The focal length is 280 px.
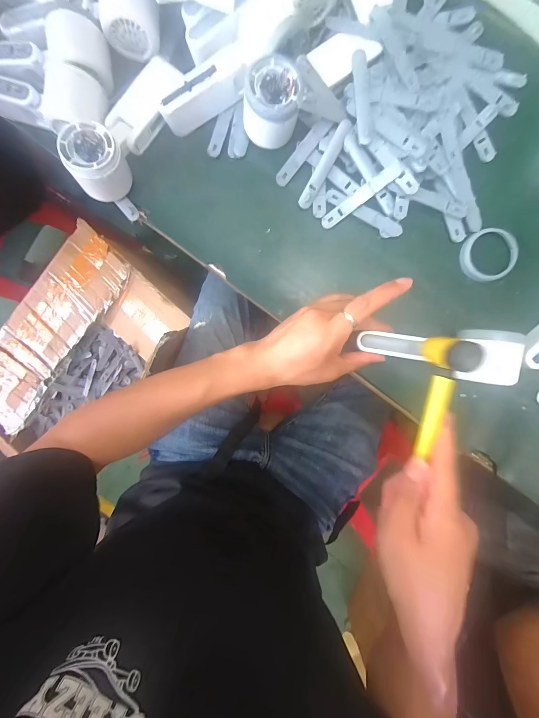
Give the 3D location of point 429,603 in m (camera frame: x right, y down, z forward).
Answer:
(0.124, 0.190, 0.220)

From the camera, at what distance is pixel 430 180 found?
1.048ft

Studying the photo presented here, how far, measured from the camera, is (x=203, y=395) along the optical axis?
30.1 centimetres

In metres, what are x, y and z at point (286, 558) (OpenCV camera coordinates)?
(0.021, 0.256, 0.363)

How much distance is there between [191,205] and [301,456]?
16.61 inches

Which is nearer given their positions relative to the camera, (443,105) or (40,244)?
(443,105)

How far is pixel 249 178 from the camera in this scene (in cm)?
33.5

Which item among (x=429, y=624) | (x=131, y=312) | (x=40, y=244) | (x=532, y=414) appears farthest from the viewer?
(x=40, y=244)

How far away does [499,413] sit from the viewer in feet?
1.100

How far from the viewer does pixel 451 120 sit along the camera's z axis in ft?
0.996

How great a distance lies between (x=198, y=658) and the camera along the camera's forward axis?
271mm

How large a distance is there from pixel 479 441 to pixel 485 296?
172 millimetres

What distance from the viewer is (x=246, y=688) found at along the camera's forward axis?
27.4cm

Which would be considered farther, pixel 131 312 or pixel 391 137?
pixel 131 312

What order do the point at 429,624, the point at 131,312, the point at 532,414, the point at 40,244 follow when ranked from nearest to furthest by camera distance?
the point at 429,624 < the point at 532,414 < the point at 131,312 < the point at 40,244

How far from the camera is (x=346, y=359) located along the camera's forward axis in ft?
0.990

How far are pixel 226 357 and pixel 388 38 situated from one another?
1.226 ft

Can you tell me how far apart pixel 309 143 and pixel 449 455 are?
0.344 m

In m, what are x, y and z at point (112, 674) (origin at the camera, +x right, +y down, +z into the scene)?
(-0.102, 0.206, 0.185)

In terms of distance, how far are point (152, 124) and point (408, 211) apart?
305mm

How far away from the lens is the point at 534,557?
468mm

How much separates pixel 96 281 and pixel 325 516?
0.623 m
